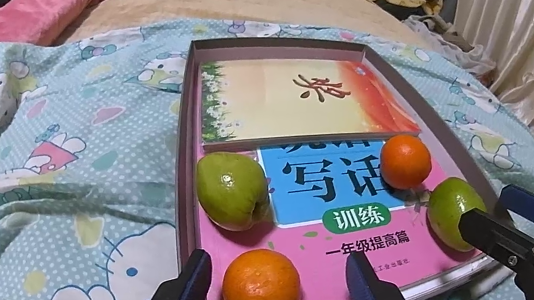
Operator: Split the photo with one vertical cut so the green apple and the green fruit at x=452, y=214 land in different parts: is the green fruit at x=452, y=214 in the left or right part?
[a] left
[b] right
Robot: [b]
Operator: Along the image's horizontal, which way should someone push the green apple to move it toward the pink book, left or right?
[a] left
[b] right
Robot: [b]
Operator: If you listed the objects in the order a Hebrew reader scans a line, which comes first, the orange at x=261, y=286 or the green fruit at x=452, y=214?
[a] the orange
[b] the green fruit
Robot: [b]
Operator: Once the picture is rotated 180 degrees, which would have the smaller top-origin y pixel value, the green fruit at x=452, y=214 or the orange at x=261, y=286?
[a] the orange
[b] the green fruit
Robot: [a]
Operator: If a waterline drawn on the image rose steadily from its bottom edge, which of the green fruit at x=452, y=214 or the orange at x=261, y=286 would it reach first?
[a] the orange
[b] the green fruit
Robot: [a]
